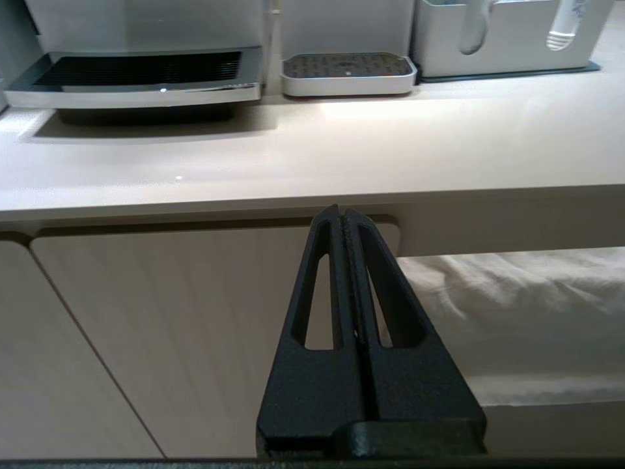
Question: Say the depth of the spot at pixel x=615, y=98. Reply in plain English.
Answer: From where the picture was taken, the spot at pixel x=615, y=98 is about 23.6 inches away.

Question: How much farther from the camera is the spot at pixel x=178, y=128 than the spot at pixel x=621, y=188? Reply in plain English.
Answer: Seen from the camera, the spot at pixel x=178, y=128 lies further off than the spot at pixel x=621, y=188 by about 3.4 inches.

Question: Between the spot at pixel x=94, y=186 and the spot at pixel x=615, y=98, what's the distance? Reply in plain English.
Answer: The 3D distance between the spot at pixel x=94, y=186 and the spot at pixel x=615, y=98 comes to 27.1 inches.

